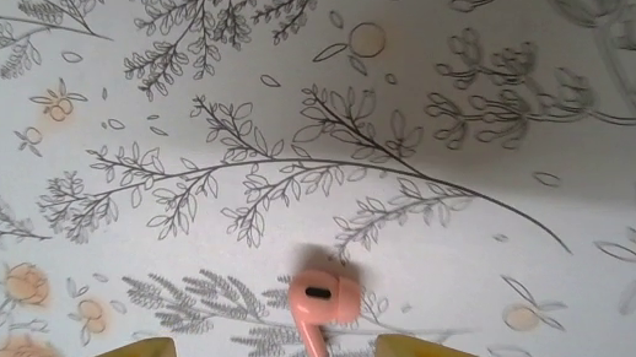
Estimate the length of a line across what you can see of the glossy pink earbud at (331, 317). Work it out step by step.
Real span ≈ 1.8 cm
Endpoints: (294, 317), (356, 317)
Apparent span = 356 - 294 = 62 px
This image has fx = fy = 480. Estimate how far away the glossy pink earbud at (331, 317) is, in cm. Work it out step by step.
Distance = focal length * real span / apparent span = 480 * 1.8 / 62 = 13.9 cm
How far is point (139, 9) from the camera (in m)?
0.13
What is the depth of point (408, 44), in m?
0.12
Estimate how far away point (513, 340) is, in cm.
13.9
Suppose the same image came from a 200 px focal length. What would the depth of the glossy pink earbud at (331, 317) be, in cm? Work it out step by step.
Distance = focal length * real span / apparent span = 200 * 1.8 / 62 = 5.8 cm
